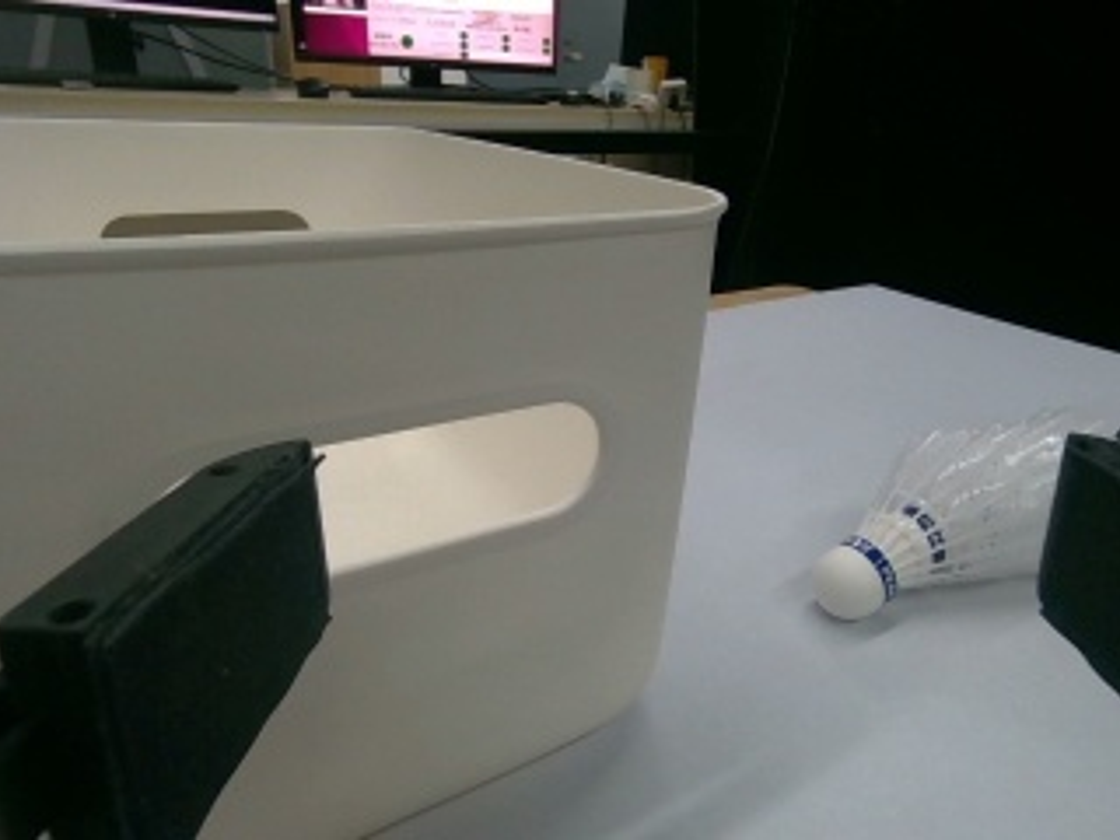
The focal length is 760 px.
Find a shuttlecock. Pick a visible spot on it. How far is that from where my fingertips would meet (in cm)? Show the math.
Where the fingertips would meet: pixel (667, 471), depth ~ 11.4 cm
Shuttlecock: pixel (953, 523), depth ~ 28.2 cm
Forward = object depth - fingertip depth = 28.2 - 11.4 = 16.8 cm
Right of the fingertips ~ 12.1 cm
Down from the fingertips ~ 3.1 cm
Distance = sqrt(forward**2 + right**2 + down**2) = sqrt(16.8**2 + 12.1**2 + 3.1**2) = 20.9 cm
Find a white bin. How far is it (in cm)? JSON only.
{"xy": [474, 309], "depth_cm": 13.6}
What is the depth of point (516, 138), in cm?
147.9
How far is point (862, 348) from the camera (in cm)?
56.4
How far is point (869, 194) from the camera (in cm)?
130.5
